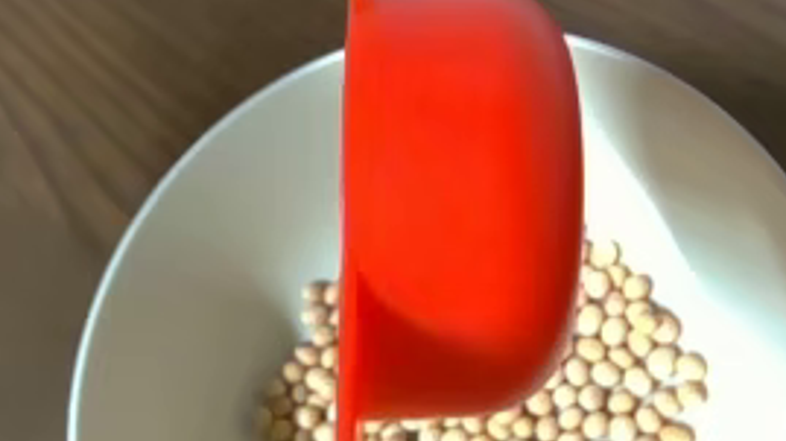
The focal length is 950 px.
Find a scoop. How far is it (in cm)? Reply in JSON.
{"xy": [466, 162], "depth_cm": 9.6}
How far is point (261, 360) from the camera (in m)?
0.269
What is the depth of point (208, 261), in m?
0.252
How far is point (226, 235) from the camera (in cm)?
25.3
